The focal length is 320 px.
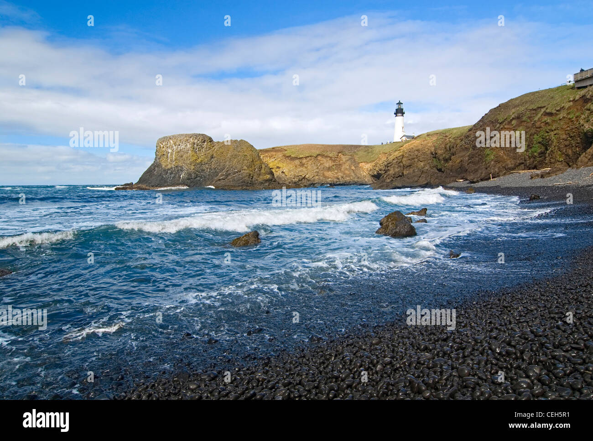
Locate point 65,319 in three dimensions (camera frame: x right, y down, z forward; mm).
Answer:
(-5197, 2227, 7262)

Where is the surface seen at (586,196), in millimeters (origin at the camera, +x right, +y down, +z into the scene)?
(21712, -1791, 24188)

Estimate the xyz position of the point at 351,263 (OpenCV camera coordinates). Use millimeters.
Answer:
(1949, 1525, 11562)

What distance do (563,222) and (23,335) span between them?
21.7 meters

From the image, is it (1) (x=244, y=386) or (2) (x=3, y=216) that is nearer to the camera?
(1) (x=244, y=386)

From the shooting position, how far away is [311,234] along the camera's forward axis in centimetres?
1770

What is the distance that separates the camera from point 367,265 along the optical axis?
1127 centimetres

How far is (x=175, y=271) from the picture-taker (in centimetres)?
1097

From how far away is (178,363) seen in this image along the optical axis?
5.46 metres

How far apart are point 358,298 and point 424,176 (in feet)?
210

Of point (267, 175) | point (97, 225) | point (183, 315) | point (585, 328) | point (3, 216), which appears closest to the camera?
point (585, 328)

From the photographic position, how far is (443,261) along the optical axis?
11234 millimetres

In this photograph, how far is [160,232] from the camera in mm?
16938

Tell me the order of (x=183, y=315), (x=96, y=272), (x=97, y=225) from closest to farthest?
(x=183, y=315) → (x=96, y=272) → (x=97, y=225)

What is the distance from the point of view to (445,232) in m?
17.0

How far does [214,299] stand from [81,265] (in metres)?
6.27

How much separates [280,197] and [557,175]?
33873 millimetres

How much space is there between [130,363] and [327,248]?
382 inches

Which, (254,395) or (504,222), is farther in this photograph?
(504,222)

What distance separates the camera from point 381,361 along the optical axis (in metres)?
5.04

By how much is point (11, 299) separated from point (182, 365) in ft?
20.5

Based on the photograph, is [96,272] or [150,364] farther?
[96,272]

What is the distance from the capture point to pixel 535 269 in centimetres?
948
